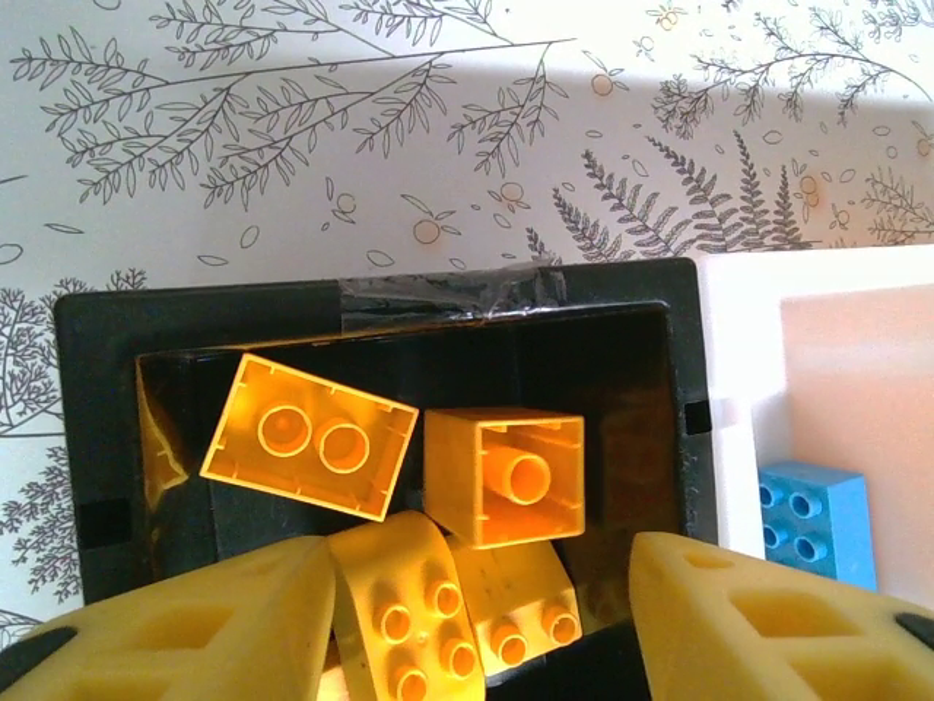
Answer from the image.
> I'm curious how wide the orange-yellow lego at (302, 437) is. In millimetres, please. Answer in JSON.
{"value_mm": 30}
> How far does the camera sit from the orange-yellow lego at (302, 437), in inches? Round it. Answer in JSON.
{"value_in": 6}
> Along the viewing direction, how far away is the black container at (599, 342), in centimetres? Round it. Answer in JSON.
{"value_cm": 15}
